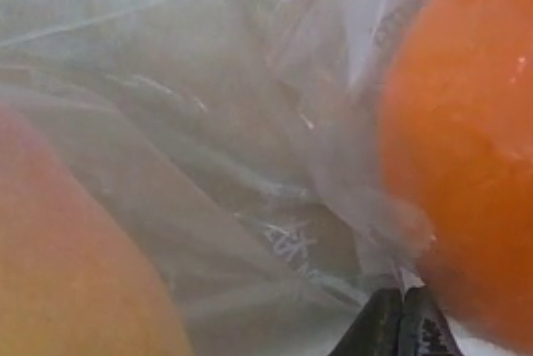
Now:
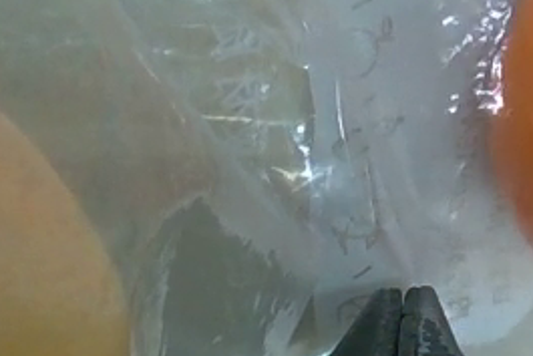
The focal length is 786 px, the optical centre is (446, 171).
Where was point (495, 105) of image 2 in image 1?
hidden
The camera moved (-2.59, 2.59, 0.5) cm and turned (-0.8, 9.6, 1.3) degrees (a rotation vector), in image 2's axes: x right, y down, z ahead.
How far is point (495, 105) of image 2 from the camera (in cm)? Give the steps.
Match in image 1: hidden, so can't triangulate
Estimated depth ~ 15.2 cm
